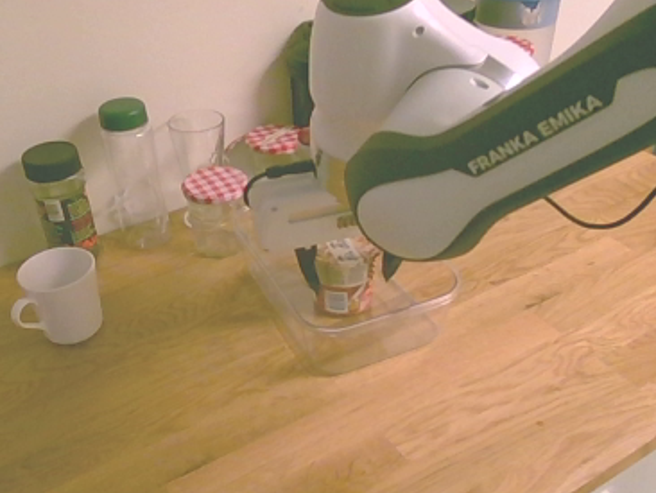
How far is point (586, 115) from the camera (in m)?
0.36
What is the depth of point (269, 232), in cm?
64.8
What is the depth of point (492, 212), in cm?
42.3
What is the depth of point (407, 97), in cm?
48.7
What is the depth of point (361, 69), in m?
0.49
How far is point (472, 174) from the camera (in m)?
0.41
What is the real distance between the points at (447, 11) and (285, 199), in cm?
20.6
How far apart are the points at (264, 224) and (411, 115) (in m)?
0.21
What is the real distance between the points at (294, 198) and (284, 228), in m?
0.04
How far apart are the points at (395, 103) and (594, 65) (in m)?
0.19
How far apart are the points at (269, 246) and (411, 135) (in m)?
0.25
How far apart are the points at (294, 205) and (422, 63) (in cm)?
17.9
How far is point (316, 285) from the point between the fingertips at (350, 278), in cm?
4.4
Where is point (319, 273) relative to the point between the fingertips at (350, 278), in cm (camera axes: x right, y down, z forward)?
-3.5, -0.5, -3.8
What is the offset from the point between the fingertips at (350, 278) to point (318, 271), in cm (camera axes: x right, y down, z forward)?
-3.7, -0.7, -4.2
